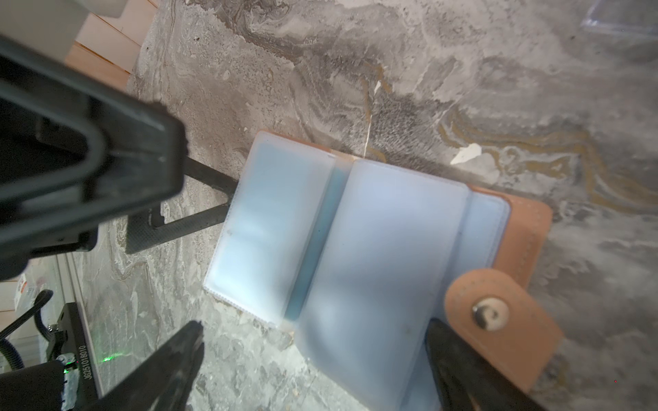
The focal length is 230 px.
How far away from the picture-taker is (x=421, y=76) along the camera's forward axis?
125 millimetres

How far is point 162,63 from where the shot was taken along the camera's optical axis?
30.7cm

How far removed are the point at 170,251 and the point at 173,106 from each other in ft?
0.521

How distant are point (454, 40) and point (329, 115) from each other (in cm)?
7.5

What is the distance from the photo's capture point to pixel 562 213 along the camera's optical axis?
8.7cm

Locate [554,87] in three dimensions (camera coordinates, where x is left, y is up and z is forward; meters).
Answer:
(-0.099, 0.044, 0.095)

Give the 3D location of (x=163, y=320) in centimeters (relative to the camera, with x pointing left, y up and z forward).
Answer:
(13.4, -9.7, 20.3)

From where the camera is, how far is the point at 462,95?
112 millimetres

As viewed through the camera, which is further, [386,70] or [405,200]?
[386,70]

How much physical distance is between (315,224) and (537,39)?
12.6 cm

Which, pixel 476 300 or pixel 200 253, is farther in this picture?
pixel 200 253

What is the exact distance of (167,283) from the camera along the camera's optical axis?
21.0 centimetres

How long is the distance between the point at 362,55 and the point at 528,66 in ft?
0.278

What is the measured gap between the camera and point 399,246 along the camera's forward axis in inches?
3.88

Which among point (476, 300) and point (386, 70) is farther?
point (386, 70)

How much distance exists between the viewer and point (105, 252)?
29.1cm

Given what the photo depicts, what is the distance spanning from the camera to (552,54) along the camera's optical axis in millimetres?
97

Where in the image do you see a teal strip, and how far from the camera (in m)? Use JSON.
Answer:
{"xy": [313, 242], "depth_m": 0.116}
